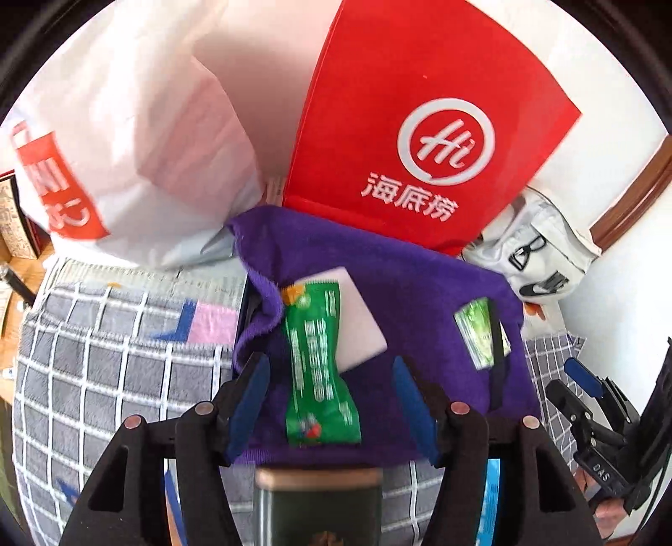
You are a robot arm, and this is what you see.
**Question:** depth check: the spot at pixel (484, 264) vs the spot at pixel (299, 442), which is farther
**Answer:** the spot at pixel (484, 264)

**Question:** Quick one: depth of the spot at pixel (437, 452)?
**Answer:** roughly 6.1 centimeters

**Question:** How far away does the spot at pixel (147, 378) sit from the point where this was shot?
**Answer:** roughly 16.0 centimeters

